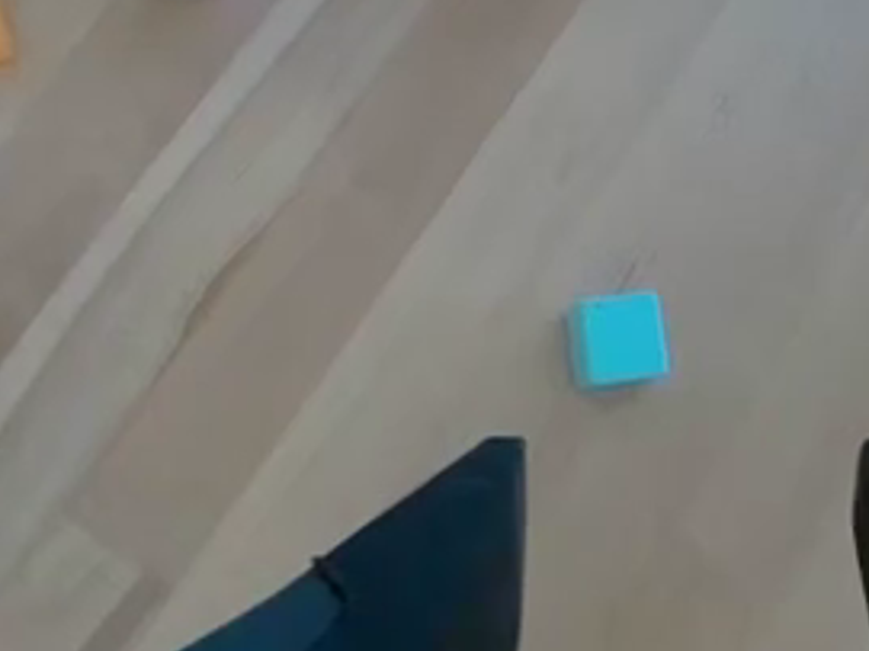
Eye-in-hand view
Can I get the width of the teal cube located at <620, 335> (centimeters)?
3.5 cm
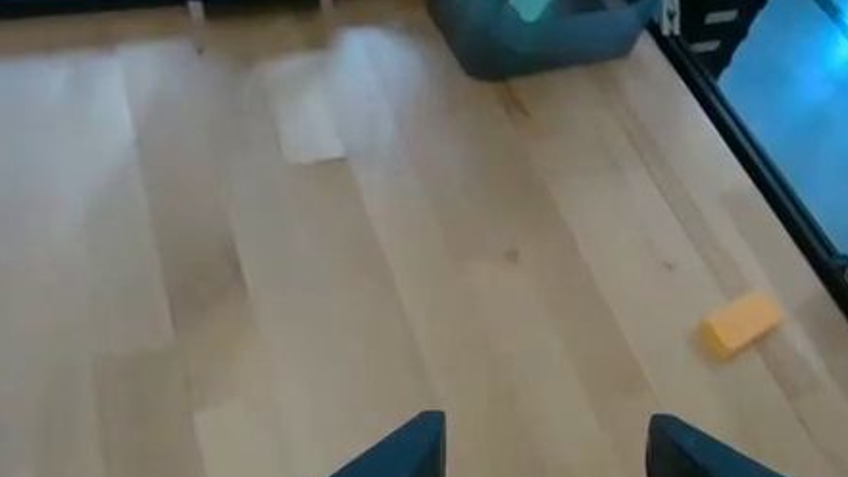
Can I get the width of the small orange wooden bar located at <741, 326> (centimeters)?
3.4 cm
